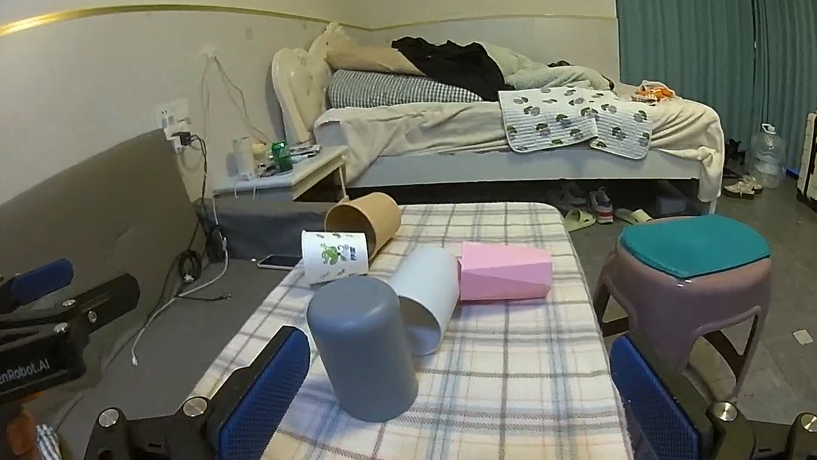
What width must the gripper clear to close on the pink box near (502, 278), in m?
roughly 0.058m
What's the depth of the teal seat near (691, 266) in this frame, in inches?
roughly 19.0in
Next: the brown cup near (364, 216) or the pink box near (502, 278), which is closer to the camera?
the pink box
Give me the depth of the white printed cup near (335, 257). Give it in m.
roughly 0.423m
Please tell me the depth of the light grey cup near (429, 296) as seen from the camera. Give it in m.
roughly 0.309m
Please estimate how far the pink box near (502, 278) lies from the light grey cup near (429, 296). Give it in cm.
roughly 8.9cm
